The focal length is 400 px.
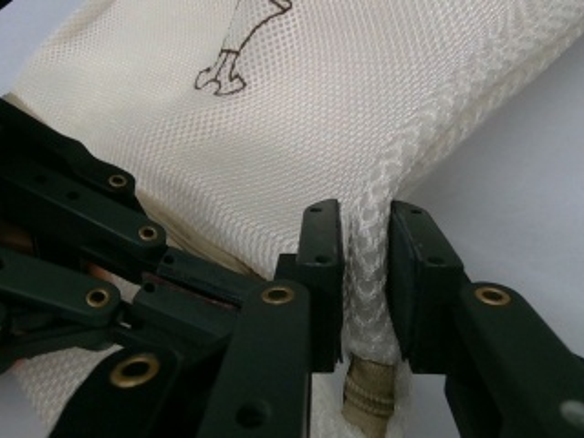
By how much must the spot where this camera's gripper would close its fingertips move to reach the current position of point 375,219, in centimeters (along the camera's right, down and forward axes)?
(0.2, -0.6, -1.4)

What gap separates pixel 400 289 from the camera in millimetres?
82

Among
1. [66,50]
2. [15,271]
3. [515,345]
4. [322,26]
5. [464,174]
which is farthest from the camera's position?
[66,50]

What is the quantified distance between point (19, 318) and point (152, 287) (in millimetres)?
40

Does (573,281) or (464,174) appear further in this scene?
(464,174)

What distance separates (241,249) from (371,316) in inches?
3.22

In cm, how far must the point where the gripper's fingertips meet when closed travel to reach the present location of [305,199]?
6.2

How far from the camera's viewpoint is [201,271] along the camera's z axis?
0.322ft

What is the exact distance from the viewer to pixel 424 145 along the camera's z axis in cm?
11.2

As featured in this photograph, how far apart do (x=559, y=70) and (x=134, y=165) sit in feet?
0.690

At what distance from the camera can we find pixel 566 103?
0.497ft

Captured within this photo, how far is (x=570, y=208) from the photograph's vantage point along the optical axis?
0.131 m

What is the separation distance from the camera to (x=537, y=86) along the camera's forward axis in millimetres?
160

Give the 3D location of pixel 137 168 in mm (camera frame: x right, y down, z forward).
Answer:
(-81, -27, 217)

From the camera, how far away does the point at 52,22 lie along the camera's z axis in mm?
375

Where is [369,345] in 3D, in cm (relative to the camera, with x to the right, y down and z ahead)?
(1.8, 3.0, 9.2)

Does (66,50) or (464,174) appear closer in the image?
(464,174)

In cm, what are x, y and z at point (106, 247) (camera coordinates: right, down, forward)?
(-5.8, 0.9, 13.0)

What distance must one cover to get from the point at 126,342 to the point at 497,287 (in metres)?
0.082

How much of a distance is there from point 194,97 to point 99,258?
130mm

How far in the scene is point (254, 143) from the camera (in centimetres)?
19.8

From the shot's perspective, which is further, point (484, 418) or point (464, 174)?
point (464, 174)

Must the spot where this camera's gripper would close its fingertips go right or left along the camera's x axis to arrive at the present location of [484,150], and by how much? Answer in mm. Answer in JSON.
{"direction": "right", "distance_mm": 59}

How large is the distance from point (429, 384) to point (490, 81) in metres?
0.094

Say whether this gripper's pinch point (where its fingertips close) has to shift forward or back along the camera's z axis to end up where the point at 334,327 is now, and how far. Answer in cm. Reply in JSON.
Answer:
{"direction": "back", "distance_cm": 3.3}

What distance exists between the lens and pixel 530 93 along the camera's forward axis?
0.160m

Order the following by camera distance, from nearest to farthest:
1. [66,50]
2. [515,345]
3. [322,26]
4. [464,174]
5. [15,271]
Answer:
[515,345], [15,271], [464,174], [322,26], [66,50]
